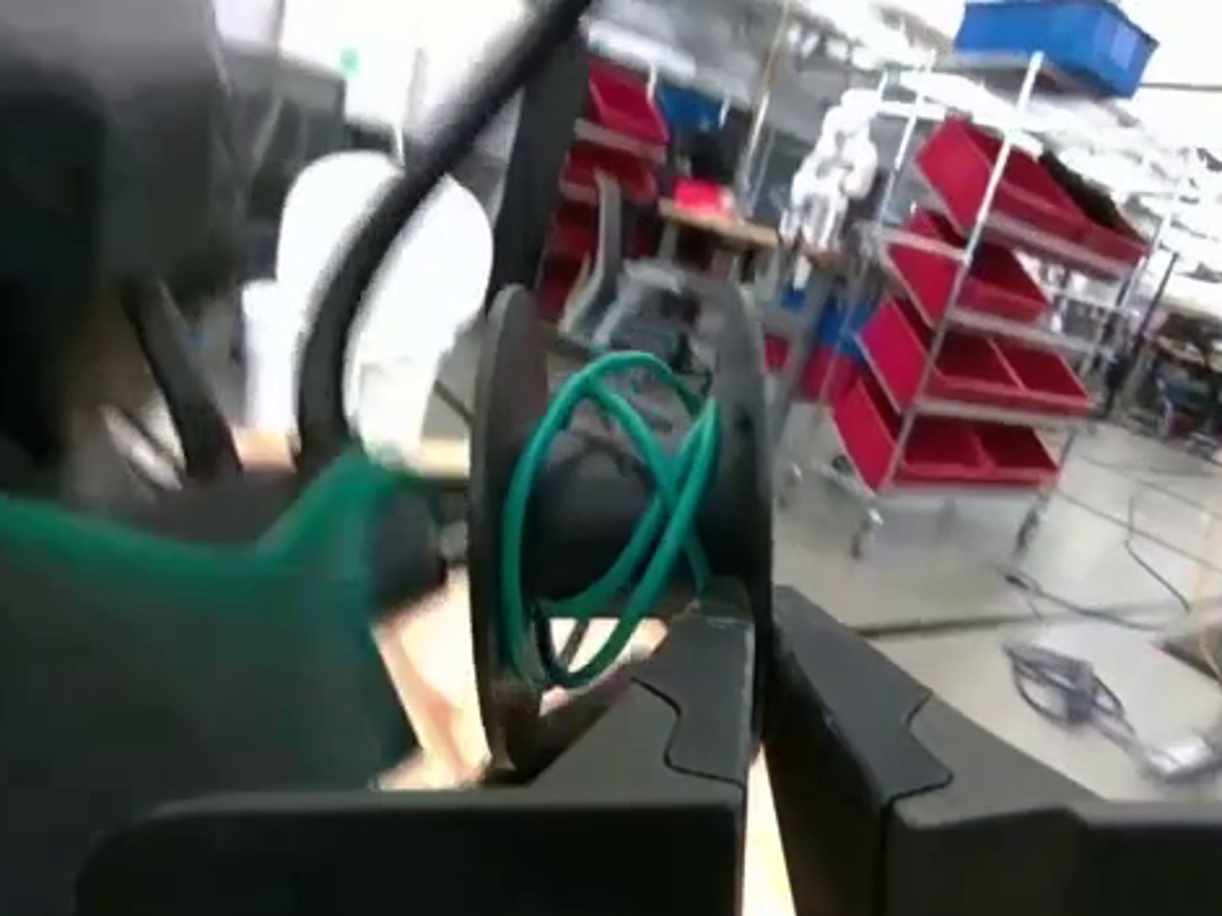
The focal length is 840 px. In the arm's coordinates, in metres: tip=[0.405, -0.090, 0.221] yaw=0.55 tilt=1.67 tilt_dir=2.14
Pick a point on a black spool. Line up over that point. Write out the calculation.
Black spool: at (608, 520)
Going straight down, the gripper lands at: (757, 614)
Gap right in the picture ≈ -0.021 m
Gap up in the picture ≈ 0.007 m
Picture right, in the arm's axes = (cos(yaw), sin(yaw)) = (cos(0.55), sin(0.55)) = (0.853, 0.523)
Picture up, in the arm's axes = (-sin(yaw), cos(yaw)) = (-0.523, 0.853)
Move = gap right · picture right + gap up · picture up = -0.021 · (0.853, 0.523) + 0.007 · (-0.523, 0.853) = (-0.022, -0.005) m
New position = tip + move = (0.405, -0.090) + (-0.022, -0.005) = (0.383, -0.095) m
Length of the move = √((-0.022)² + (-0.005)²) = 0.023 m
Lined up before moving (within 0.02 m)? 0.023 ≥ 0.02, so no
